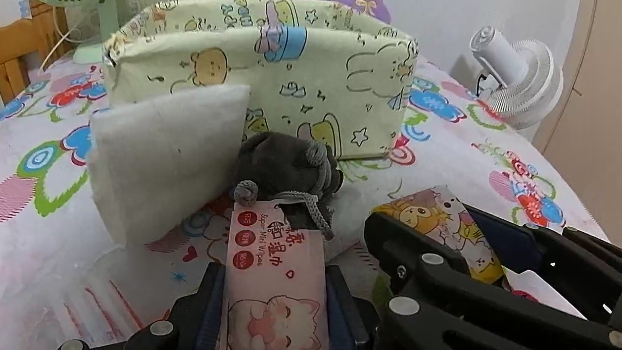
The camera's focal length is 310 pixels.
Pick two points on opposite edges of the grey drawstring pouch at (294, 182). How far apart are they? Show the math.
Real span ≈ 5.7 cm
Endpoints: (234, 168), (335, 193)
Span in the image = sqrt((335 - 234)^2 + (193 - 168)^2) = 104 px
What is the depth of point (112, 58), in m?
0.134
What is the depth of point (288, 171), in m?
0.147
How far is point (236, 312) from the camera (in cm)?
10.6
